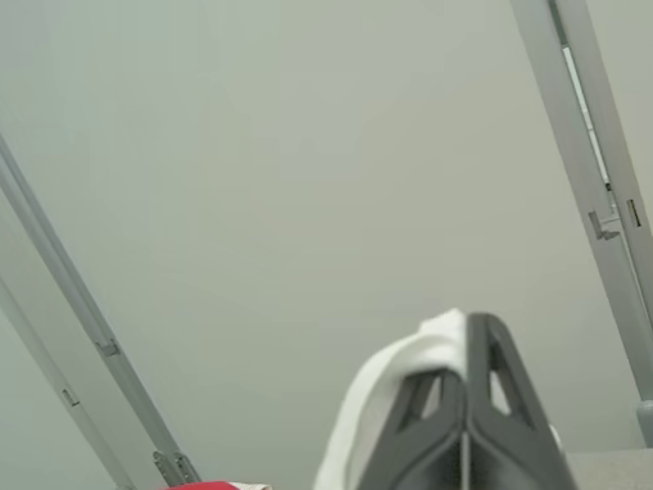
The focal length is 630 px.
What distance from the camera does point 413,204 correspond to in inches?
26.49

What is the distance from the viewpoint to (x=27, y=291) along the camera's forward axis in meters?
1.065

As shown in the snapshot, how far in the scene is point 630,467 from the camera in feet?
1.234

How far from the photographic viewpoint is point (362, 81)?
663 mm

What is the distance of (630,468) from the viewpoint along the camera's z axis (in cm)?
37.4

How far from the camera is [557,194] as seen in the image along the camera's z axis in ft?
1.958

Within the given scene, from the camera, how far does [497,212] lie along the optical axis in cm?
63.0

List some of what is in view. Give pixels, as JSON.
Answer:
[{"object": "garment", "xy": [359, 430]}]
